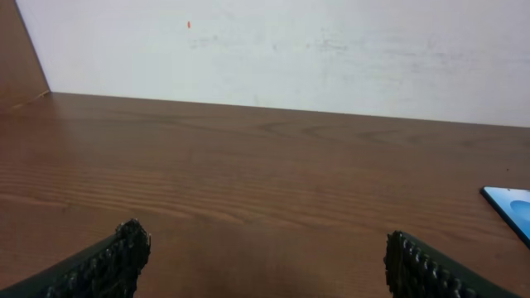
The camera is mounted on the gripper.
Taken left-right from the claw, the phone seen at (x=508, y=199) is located 33.4cm to the right.
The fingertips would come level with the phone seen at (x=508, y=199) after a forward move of 23.0cm.
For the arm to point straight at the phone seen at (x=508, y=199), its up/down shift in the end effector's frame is 15.3cm down.
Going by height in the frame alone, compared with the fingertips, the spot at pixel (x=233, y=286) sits lower.
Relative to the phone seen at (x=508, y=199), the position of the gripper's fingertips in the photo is lower.
